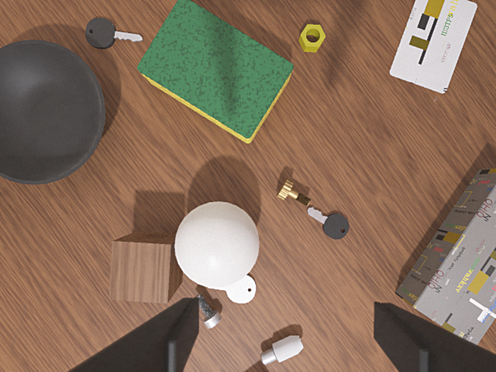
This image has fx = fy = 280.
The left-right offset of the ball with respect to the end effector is 3.9 cm left.
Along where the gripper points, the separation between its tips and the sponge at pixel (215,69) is 11.7 cm.
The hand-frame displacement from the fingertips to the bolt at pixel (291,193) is 1.8 cm right, 4.2 cm up and 13.7 cm forward.
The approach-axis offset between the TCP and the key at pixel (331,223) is 14.9 cm.
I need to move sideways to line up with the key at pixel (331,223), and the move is 5.5 cm right.
